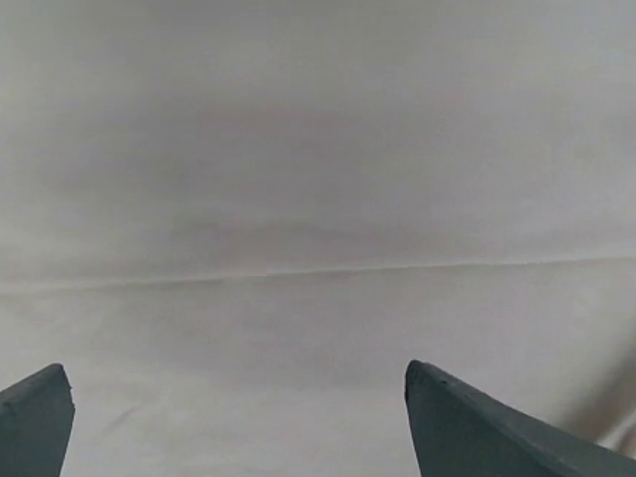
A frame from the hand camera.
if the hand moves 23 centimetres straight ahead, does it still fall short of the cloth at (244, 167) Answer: no
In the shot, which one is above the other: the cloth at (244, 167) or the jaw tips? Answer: the cloth at (244, 167)
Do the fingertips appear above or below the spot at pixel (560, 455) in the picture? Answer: above
